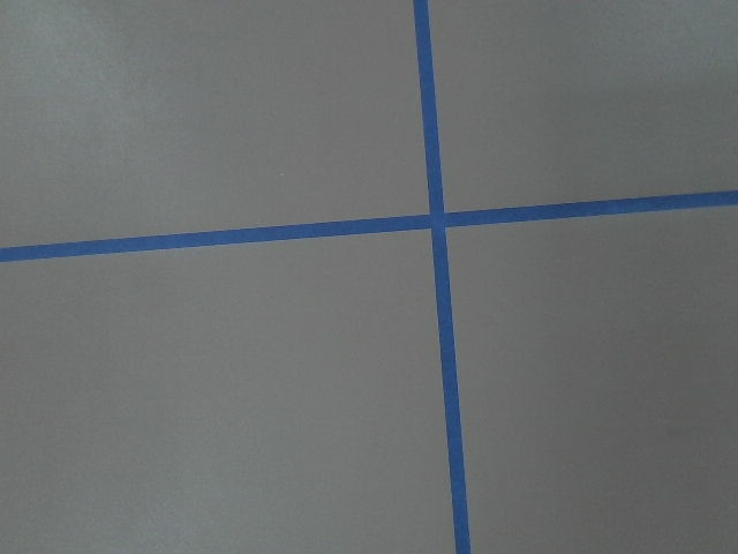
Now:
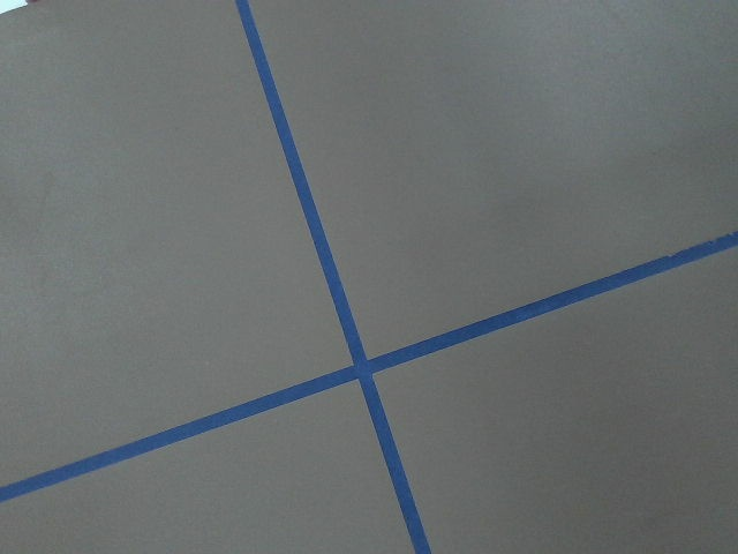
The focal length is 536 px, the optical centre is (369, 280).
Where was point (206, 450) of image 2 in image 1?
[266, 259]
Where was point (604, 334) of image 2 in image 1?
[690, 248]
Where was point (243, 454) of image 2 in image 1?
[302, 271]
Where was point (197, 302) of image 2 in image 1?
[286, 111]
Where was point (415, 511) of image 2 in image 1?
[453, 365]
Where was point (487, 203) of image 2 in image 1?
[614, 82]
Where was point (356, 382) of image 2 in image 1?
[428, 231]
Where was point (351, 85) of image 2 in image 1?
out of view
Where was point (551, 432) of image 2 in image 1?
[606, 327]
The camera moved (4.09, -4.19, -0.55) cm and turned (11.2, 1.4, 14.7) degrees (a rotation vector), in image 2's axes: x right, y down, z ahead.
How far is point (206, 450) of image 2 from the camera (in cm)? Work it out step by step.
Match in image 1: (266, 259)
Lens distortion: small
Without the rotation = (266, 259) rotated by (-11.2, -1.4, -14.7) degrees = (262, 393)
Disparity in y = 393 − 450 = -57 px
Pixels from centre = 393 − 280 = 113 px
Depth = (focal length × move down − pixels from centre × move ahead) ÷ disparity = (536 × (-4.19) − 113 × (-0.55)) ÷ (-57) = (-2245.84 − (-62.15)) ÷ (-57) = -2183.69 ÷ (-57) = 38.3 cm
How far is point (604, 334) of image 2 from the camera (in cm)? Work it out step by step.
Match in image 1: (690, 248)
Lens distortion: small
Without the rotation = (690, 248) rotated by (-11.2, -1.4, -14.7) degrees = (665, 274)
Disparity in x = 665 − 604 = 61 px
Pixels from centre = 665 − 369 = 296 px
Depth = (focal length × move right − pixels from centre × move ahead) ÷ disparity = (536 × 4.09 − 296 × (-0.55)) ÷ 61 = (2192.24 − (-162.8)) ÷ 61 = 2355.04 ÷ 61 = 38.6 cm
